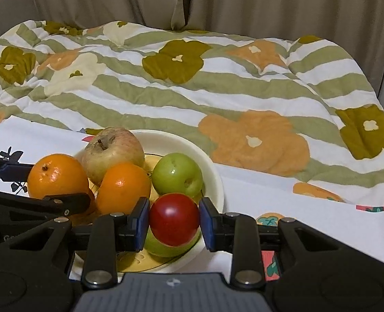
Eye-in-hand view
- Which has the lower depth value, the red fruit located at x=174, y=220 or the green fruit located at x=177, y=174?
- the red fruit
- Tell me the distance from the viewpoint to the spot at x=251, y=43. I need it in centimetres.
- 101.2 centimetres
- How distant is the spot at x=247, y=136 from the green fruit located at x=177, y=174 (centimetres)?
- 40.2 centimetres
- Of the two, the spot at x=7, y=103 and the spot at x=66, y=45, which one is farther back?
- the spot at x=66, y=45
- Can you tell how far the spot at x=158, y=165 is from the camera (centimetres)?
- 27.1 centimetres
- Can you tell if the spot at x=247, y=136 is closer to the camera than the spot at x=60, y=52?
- yes
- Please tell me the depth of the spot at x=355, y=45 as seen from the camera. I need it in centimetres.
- 99.5 centimetres
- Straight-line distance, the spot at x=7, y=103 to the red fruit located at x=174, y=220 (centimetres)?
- 102.0 centimetres
